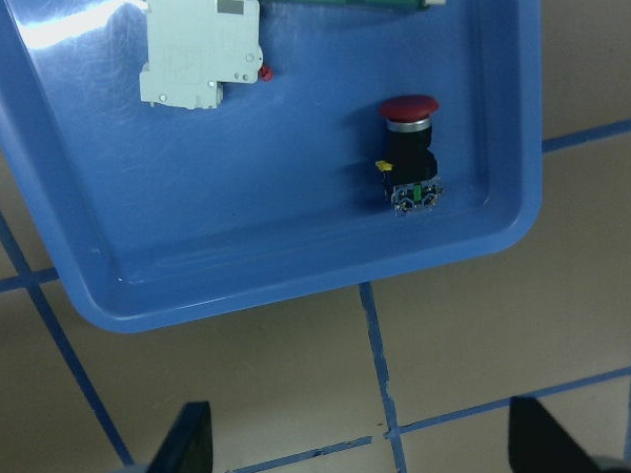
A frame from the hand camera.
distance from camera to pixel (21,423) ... 15.6 inches
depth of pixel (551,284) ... 15.2 inches
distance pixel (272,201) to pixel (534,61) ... 7.1 inches
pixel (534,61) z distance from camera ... 11.0 inches
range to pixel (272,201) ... 13.0 inches
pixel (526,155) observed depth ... 12.1 inches
